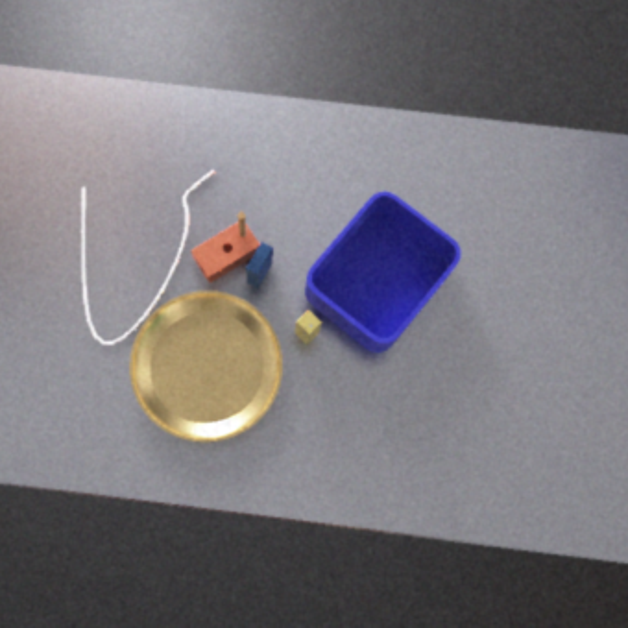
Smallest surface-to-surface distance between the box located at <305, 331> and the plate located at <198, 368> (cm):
2
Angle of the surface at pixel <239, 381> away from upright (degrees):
90
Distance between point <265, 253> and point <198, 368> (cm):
16
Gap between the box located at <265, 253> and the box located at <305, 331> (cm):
7
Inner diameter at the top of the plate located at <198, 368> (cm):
17
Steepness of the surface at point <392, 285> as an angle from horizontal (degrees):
0
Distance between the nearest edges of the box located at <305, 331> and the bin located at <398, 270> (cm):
2
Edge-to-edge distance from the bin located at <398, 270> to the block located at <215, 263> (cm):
7
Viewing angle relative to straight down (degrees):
14
